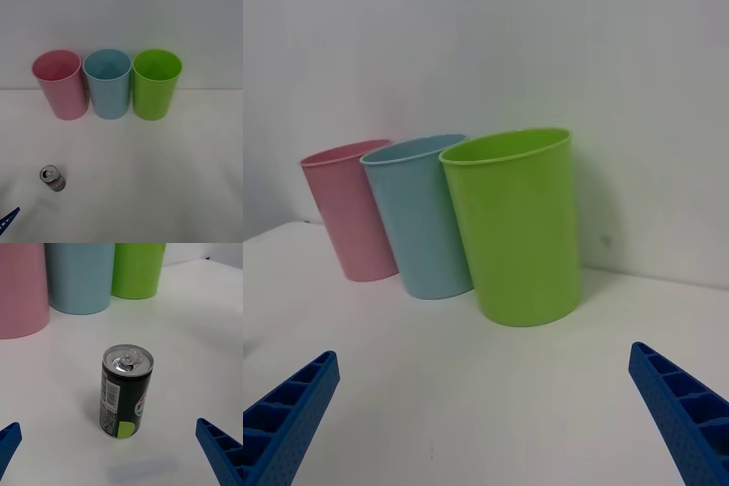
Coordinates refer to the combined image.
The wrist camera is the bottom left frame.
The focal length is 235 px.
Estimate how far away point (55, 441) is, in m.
0.277
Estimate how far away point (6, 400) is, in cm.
32.1
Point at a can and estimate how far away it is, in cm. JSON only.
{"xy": [126, 391], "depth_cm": 23.4}
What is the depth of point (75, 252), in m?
0.444
